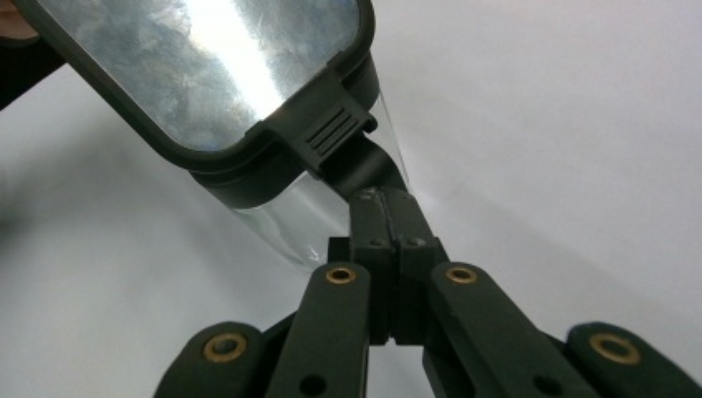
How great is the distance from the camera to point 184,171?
0.816 ft

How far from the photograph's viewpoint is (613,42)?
194 millimetres

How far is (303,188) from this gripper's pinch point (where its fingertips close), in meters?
0.028

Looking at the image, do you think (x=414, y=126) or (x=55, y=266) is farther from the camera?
(x=55, y=266)

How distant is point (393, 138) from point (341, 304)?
0.150m

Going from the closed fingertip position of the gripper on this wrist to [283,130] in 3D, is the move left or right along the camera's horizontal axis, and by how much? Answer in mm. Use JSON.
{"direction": "left", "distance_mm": 27}

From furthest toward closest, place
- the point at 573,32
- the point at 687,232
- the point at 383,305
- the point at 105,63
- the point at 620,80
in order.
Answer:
the point at 573,32, the point at 620,80, the point at 687,232, the point at 105,63, the point at 383,305

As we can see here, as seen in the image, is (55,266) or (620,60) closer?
(620,60)

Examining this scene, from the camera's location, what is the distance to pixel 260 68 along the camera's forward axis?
0.111m

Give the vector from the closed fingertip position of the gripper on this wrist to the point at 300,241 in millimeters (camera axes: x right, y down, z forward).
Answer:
(-28, 10, 28)

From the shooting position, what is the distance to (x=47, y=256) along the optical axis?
0.246m

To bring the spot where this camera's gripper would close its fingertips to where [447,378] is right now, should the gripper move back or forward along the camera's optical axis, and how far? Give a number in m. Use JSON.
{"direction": "back", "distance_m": 0.046}

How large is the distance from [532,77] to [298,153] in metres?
0.169

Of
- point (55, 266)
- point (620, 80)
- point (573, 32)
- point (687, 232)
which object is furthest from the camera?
point (55, 266)

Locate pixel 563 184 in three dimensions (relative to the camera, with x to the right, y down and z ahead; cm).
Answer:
(9.6, -0.6, 16.1)

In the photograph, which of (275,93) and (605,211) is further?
(605,211)

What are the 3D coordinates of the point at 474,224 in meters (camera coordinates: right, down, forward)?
(0.057, 0.012, 0.164)

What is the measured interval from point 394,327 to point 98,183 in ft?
0.931

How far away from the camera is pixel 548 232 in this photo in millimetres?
152

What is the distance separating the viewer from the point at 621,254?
13.9 centimetres

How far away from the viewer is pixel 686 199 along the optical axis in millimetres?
142

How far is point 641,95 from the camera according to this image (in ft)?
0.565

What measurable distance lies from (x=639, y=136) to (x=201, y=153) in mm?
184

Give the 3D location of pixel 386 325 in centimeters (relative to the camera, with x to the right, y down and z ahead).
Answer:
(0.8, 2.8, 7.8)

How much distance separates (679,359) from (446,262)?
4.15 inches

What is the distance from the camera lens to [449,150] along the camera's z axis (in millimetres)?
190

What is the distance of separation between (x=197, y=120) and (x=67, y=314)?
186 mm
